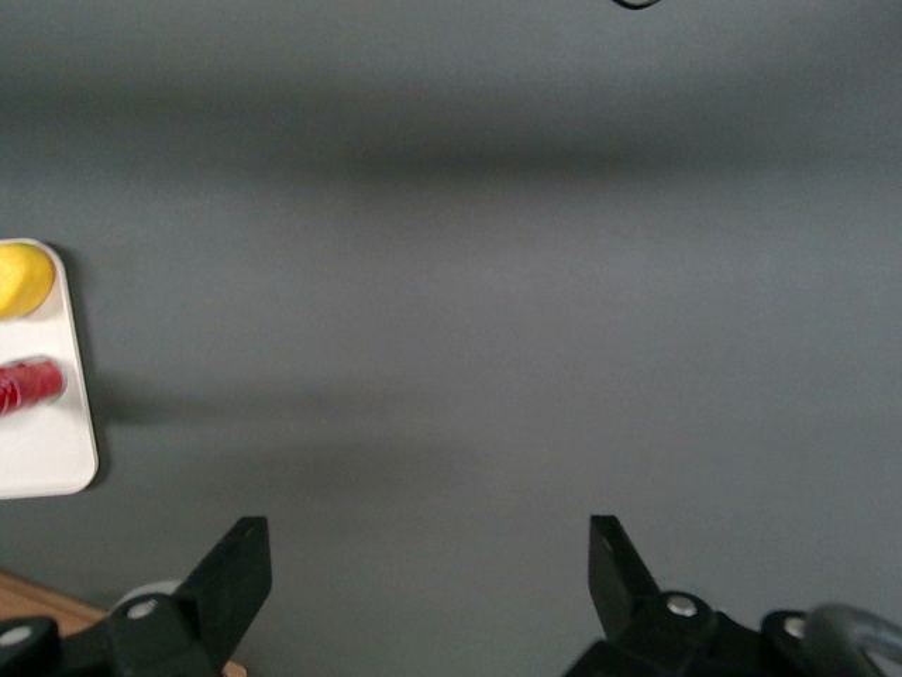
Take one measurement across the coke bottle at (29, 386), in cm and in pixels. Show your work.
Actual size ≈ 4.5 cm
Edges: (23, 361), (34, 405)
Size in the image = √((34 - 23)² + (405 - 361)²) = 45 px
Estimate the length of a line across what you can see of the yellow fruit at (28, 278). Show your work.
Actual size ≈ 6.9 cm
Edges: (28, 244), (28, 313)
Size in the image = 313 - 244 = 69 px
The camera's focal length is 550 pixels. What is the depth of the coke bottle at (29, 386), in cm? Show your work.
Distance from the camera = focal length · actual size / size in the image = 550 · 4.5 / 45 = 55.0 cm
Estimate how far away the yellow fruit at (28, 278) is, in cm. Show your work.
Distance from the camera = focal length · actual size / size in the image = 550 · 6.9 / 69 = 55.0 cm
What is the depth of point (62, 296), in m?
0.558
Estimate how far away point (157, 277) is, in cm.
55.7
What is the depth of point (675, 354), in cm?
56.9
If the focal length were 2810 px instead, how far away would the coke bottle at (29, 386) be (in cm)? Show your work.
Distance from the camera = focal length · actual size / size in the image = 2810 · 4.5 / 45 = 281.0 cm
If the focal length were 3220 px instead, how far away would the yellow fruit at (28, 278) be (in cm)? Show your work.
Distance from the camera = focal length · actual size / size in the image = 3220 · 6.9 / 69 = 322.0 cm
